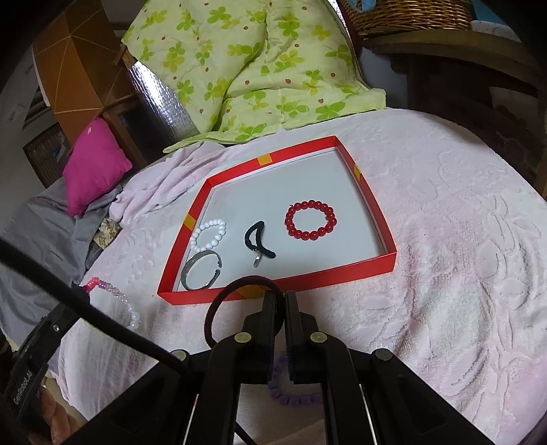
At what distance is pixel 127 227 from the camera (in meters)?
0.55

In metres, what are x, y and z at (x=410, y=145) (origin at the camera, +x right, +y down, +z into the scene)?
(0.247, -0.179, 0.304)

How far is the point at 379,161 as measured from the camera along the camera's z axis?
29.5 cm

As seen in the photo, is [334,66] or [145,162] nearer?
[334,66]

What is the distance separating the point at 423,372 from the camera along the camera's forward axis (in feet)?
0.35

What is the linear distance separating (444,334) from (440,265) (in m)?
0.07

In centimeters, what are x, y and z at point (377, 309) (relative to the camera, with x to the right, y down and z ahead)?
(8.6, 5.8, 15.9)

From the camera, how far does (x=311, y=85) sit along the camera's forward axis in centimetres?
57.9

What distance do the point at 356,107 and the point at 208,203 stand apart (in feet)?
1.58

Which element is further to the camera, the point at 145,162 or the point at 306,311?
the point at 145,162

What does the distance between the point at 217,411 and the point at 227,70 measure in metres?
0.91

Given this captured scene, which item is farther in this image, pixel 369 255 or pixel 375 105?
pixel 375 105

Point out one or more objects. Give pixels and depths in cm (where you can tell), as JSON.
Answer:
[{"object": "dark red hair band", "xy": [236, 308]}, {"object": "purple bead bracelet", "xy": [291, 394]}, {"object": "shallow red tray", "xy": [373, 209], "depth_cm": 21.5}]

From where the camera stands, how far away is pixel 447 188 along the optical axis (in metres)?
0.21

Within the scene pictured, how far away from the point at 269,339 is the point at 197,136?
742 mm

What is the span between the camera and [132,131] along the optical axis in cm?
73.0

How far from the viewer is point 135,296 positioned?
291 mm

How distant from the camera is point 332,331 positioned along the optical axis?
0.16 meters
